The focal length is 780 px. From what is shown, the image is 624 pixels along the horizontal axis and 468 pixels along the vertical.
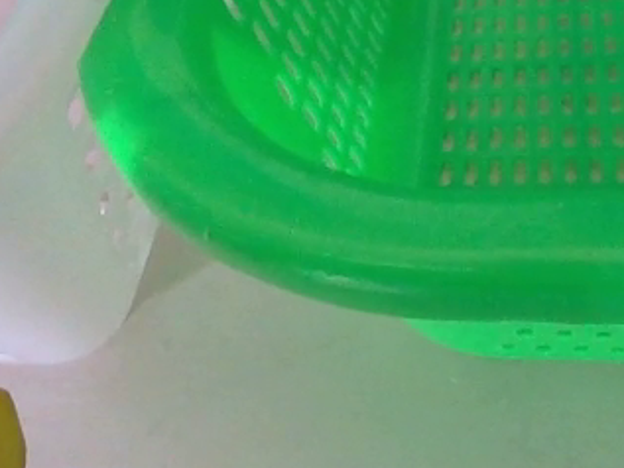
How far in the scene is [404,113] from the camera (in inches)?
8.46

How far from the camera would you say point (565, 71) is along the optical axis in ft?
0.710

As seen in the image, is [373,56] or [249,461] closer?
[249,461]

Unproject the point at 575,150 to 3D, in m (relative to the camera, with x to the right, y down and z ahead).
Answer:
(0.071, -0.022, 0.201)

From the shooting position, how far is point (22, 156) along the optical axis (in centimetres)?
10.4

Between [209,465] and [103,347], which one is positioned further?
[103,347]

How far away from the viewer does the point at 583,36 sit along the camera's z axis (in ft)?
0.731

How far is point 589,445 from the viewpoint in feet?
0.532

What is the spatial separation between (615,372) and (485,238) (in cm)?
10.3

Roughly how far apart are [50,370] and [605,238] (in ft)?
0.522

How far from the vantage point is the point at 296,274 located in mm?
92

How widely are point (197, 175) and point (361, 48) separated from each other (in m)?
0.120

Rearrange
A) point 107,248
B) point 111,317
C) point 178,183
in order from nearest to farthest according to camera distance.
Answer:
1. point 178,183
2. point 107,248
3. point 111,317

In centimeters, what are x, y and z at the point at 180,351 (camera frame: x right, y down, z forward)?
(-3.2, 2.8, 19.8)

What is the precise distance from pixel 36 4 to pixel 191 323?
104mm

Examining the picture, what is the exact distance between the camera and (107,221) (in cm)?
17.0

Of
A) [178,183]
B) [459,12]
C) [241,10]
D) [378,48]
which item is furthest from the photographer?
[459,12]

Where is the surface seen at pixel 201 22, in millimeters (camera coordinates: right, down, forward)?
(-18, -35, 127)

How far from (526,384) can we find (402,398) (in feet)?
0.092

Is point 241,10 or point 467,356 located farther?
point 467,356

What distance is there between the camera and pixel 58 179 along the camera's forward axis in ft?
0.461

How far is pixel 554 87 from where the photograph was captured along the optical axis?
0.214 metres
